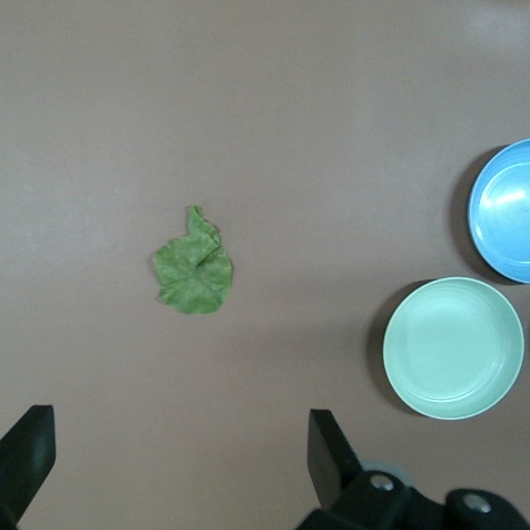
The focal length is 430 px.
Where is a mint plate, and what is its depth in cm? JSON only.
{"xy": [454, 346], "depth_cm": 60.5}
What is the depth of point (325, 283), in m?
0.600
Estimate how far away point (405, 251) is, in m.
0.603
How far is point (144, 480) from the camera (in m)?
0.604
